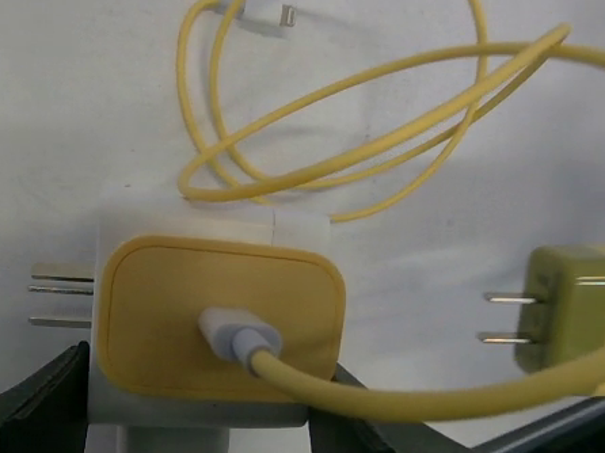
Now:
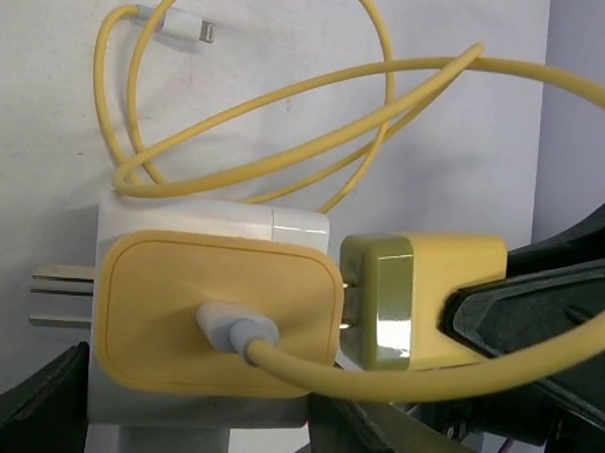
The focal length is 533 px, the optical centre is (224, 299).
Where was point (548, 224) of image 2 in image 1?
out of view
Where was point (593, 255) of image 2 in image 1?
out of view
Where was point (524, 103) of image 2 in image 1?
out of view
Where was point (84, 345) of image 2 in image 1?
on the gripper
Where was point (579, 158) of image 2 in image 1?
out of view
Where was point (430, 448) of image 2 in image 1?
on the gripper
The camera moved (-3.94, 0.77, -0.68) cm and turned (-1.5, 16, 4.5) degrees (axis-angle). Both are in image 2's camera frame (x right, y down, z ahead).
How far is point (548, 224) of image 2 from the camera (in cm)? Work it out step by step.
In image 1: out of view, so can't triangulate
Depth: about 66.3 cm
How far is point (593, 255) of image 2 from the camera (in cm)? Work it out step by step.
In image 1: out of view, so can't triangulate
Depth: about 18.0 cm
